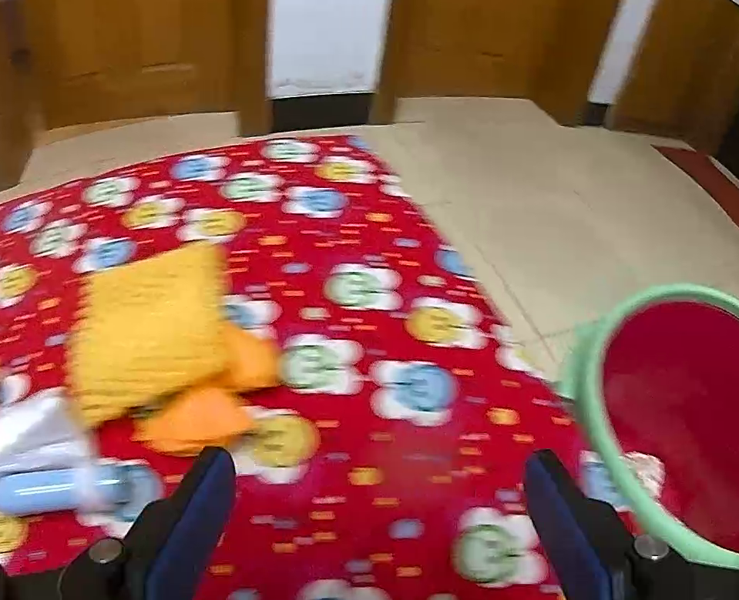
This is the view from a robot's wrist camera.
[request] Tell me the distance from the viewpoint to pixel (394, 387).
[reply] 22.7 centimeters
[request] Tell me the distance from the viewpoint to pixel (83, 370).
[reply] 18.5 centimeters
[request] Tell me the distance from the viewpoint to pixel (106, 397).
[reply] 18.2 centimeters
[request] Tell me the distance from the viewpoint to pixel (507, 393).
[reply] 23.0 centimeters
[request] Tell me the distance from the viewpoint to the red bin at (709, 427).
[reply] 37.8 centimeters
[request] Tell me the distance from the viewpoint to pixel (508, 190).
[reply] 141.1 centimeters
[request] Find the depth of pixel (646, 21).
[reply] 149.6 centimeters
